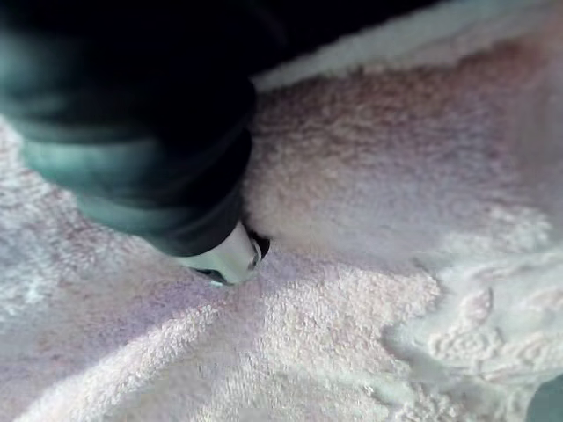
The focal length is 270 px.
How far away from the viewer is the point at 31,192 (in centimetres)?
7.3

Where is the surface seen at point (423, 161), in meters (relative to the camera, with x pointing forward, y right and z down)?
(0.065, 0.036, -0.015)

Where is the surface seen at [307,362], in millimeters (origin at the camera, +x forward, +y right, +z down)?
(106, 14, 56)

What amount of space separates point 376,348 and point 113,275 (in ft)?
0.31

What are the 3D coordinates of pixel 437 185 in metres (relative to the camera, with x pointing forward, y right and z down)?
(0.067, 0.042, -0.009)

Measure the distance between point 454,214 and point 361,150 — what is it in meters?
0.03

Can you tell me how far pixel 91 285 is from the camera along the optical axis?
8.1 cm

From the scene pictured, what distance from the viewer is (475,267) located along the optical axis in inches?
3.22

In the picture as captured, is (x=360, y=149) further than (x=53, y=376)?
No

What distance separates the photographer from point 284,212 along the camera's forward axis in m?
0.08

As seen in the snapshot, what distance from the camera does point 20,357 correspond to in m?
0.10

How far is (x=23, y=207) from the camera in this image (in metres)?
0.07

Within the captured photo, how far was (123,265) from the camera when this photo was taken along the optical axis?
0.269 feet

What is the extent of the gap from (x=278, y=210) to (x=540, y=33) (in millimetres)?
66

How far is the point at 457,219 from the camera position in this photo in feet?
0.24

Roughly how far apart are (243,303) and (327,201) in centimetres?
5.6

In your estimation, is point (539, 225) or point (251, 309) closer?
point (539, 225)

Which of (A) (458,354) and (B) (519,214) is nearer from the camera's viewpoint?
(B) (519,214)

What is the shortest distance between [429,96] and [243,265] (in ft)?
0.20

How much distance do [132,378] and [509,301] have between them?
136 millimetres

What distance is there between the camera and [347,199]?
0.236 ft
